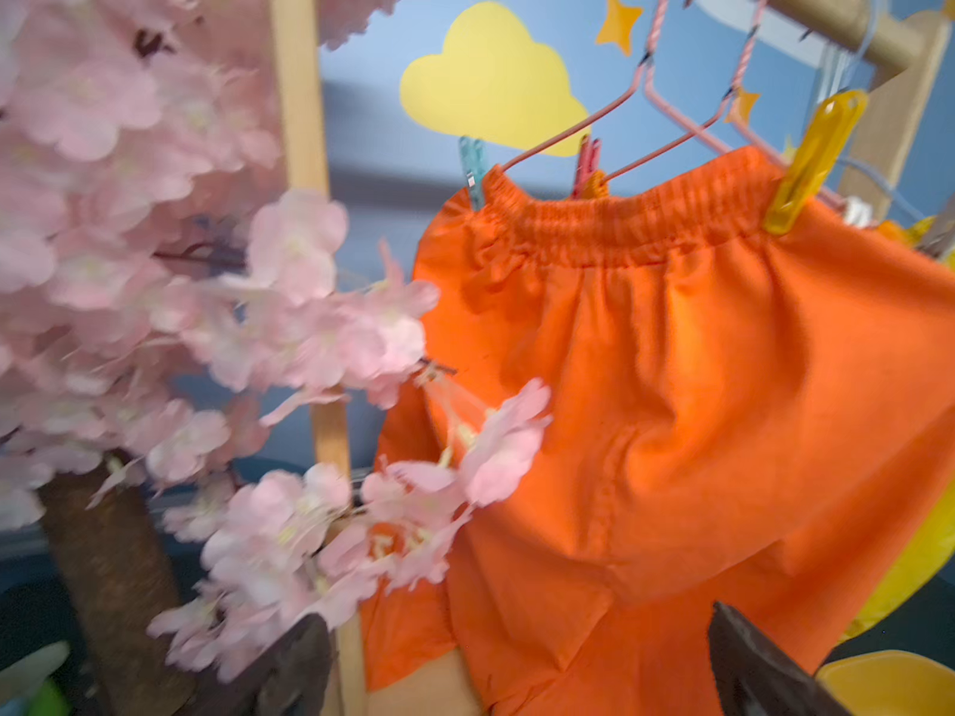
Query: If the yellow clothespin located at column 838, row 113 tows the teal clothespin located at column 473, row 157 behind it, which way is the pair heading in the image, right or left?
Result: right
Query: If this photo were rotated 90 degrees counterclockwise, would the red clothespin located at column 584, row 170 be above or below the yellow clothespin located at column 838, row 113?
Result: below
